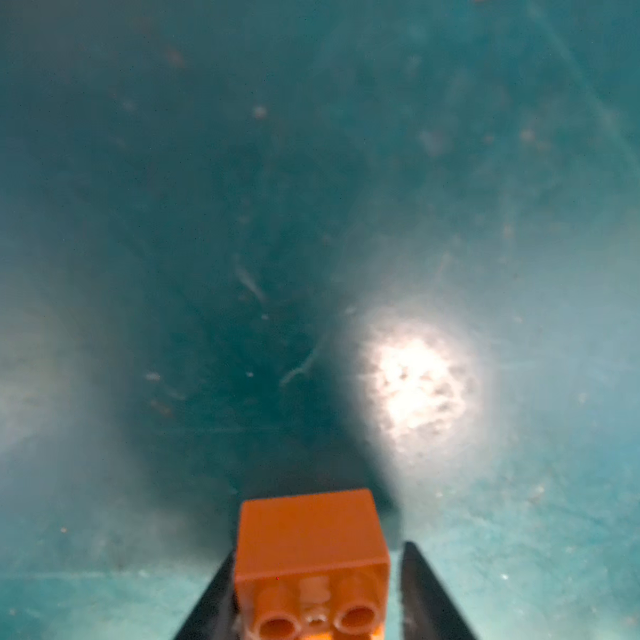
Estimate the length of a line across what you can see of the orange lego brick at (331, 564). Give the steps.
True span ≈ 3.1 cm
Edges: (235, 564), (389, 564)
Apparent span = 389 − 235 = 154 px
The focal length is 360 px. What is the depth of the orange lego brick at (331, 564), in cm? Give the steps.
Depth = focal length × true span ÷ apparent span = 360 × 3.1 ÷ 154 = 7.2 cm
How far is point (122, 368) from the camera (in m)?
0.07
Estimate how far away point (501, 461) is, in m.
0.09
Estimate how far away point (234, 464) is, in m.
0.08
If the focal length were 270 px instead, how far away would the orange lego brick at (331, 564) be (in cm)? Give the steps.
Depth = focal length × true span ÷ apparent span = 270 × 3.1 ÷ 154 = 5.4 cm
